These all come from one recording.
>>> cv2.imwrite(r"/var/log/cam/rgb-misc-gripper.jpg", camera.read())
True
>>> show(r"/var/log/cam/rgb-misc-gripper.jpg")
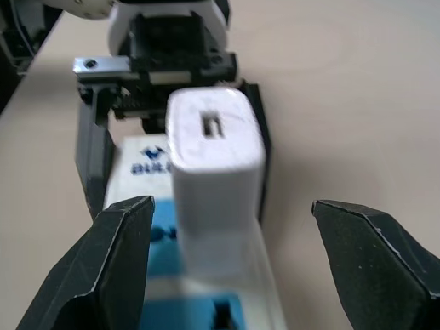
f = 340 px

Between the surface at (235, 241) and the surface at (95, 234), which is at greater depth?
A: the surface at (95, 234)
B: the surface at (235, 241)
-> B
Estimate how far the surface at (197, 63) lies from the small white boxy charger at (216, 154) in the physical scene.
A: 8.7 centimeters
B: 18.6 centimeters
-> A
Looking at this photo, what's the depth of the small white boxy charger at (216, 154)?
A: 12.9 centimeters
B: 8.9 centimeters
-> B
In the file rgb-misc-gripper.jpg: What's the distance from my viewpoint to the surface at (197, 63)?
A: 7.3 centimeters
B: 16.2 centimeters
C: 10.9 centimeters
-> B
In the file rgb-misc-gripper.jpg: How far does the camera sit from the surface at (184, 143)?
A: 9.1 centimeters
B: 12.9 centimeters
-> A
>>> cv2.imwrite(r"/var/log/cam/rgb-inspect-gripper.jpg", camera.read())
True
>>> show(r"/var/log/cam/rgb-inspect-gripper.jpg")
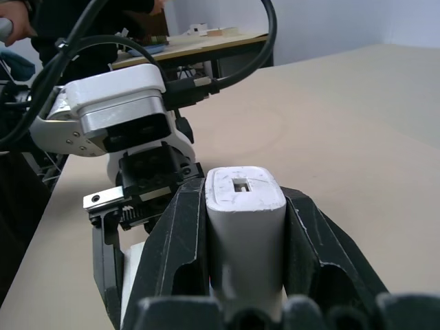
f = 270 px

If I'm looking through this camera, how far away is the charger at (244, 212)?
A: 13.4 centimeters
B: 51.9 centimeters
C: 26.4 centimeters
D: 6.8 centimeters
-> D
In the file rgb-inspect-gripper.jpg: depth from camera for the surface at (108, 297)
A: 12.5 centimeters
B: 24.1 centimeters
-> A
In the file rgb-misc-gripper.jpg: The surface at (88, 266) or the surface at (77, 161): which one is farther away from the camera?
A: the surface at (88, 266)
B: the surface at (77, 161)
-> B
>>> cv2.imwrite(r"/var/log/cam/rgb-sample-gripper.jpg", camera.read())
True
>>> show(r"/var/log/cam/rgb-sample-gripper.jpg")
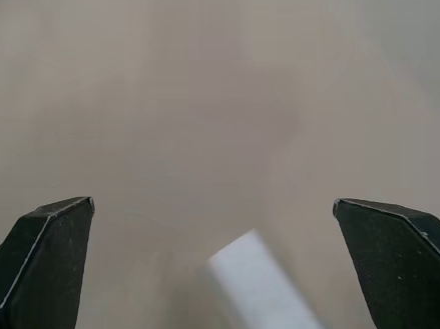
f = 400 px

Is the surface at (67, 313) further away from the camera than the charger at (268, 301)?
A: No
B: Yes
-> A
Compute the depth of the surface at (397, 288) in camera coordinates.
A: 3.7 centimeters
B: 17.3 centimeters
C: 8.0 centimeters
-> C
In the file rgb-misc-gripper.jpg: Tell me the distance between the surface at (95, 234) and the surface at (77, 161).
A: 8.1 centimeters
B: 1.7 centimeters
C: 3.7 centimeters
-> A
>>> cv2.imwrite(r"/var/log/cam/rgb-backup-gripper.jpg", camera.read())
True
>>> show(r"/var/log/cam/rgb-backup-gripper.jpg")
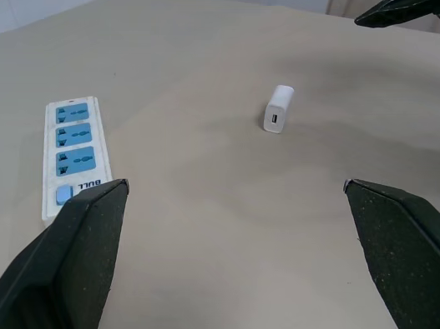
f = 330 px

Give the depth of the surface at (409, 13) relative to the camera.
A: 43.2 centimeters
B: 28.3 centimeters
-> B
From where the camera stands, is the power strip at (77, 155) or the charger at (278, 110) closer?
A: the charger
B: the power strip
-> B
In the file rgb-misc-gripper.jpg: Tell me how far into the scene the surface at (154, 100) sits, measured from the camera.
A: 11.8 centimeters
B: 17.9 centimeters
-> B
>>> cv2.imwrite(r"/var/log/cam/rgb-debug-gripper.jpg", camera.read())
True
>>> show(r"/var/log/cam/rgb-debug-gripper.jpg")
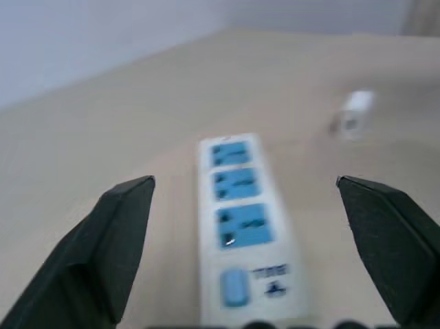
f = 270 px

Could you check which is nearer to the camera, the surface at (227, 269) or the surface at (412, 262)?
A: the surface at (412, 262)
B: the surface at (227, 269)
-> A
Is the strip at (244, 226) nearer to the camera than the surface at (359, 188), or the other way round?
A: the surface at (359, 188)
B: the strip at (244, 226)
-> A
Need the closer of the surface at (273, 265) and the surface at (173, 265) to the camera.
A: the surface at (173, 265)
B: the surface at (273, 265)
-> B
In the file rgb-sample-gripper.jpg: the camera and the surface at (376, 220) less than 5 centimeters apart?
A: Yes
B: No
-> B
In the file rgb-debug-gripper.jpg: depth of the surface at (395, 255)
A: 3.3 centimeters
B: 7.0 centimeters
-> B
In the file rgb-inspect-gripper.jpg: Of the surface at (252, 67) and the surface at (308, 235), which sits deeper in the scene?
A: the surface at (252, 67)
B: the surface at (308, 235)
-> A
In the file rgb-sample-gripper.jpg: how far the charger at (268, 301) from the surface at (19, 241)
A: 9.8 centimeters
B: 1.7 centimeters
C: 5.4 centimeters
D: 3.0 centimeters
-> A
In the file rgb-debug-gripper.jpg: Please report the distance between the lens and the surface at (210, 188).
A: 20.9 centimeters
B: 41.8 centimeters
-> A
